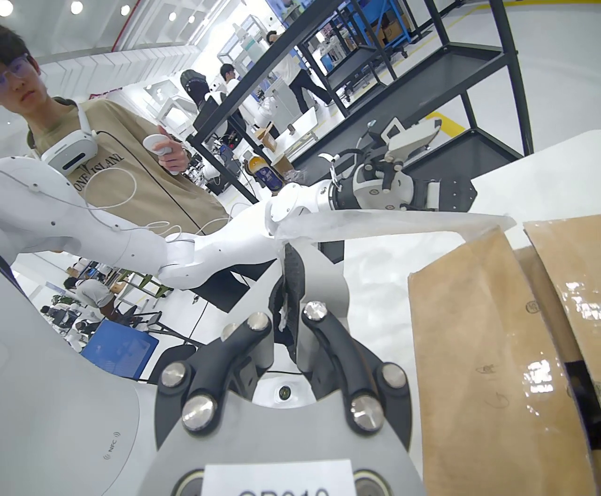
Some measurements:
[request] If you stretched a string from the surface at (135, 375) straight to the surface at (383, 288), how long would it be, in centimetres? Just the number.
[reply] 161.5
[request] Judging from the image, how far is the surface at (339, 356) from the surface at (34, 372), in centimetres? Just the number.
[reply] 39.0
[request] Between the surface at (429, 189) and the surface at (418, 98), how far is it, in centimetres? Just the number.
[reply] 55.2
